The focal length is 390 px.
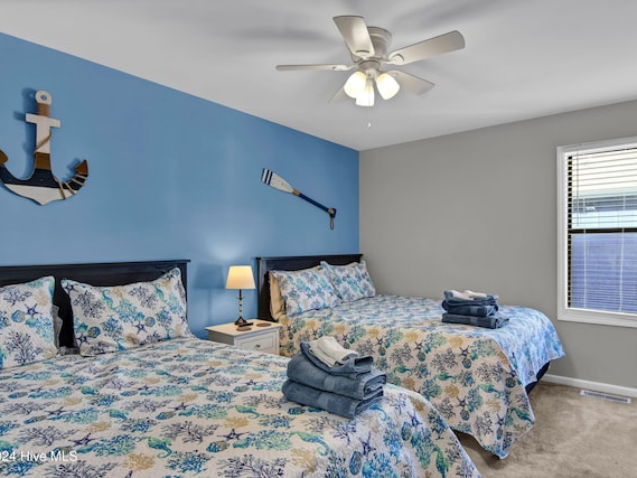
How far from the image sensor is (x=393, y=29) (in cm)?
220

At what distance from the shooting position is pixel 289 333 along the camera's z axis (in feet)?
11.2

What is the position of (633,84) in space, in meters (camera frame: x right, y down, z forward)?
(2.43, -1.19, 2.91)

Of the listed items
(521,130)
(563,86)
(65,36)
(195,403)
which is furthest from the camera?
(521,130)

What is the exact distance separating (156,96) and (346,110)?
1.59 m

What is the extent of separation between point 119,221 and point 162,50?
1175mm

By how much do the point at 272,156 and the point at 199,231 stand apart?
112 cm

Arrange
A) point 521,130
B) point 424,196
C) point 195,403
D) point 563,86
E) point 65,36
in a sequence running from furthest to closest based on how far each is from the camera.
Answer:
point 424,196, point 521,130, point 563,86, point 65,36, point 195,403

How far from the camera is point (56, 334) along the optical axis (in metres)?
2.33

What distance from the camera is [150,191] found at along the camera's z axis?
297cm

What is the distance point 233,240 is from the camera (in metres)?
3.54

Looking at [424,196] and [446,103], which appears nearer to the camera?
[446,103]

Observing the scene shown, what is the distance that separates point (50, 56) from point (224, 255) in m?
1.82

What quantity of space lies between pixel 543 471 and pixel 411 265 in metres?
2.62

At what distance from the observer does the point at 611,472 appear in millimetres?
2164

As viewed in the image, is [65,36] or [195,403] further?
[65,36]

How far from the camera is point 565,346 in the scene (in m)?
3.55

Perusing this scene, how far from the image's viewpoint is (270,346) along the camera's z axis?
3237 mm

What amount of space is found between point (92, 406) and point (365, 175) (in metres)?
4.07

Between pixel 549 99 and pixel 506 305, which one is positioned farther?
pixel 506 305

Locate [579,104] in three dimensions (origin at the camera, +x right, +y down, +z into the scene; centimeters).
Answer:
(231, -119, 336)

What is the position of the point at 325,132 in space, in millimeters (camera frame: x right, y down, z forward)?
(77, -1165, 4274)

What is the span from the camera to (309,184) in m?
4.34
